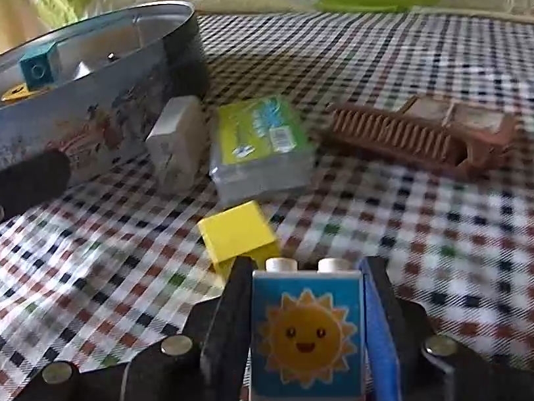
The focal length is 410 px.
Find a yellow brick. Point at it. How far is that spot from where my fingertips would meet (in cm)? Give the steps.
Where the fingertips would meet: pixel (308, 275), depth ≈ 12.9 cm
Yellow brick: pixel (235, 232), depth ≈ 15.2 cm
Ahead = object depth - fingertip depth = 15.2 - 12.9 = 2.3 cm
Right of the fingertips ≈ -2.7 cm
Down from the fingertips ≈ -1.0 cm
Total distance = √(ahead² + right² + down²) = √(2.3² + (-2.7)² + (-1.0)²) = 3.7 cm
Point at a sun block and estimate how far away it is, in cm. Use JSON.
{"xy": [308, 318], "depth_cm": 10.2}
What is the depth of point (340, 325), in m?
0.10
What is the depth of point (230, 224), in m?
0.16
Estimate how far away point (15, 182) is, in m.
0.11
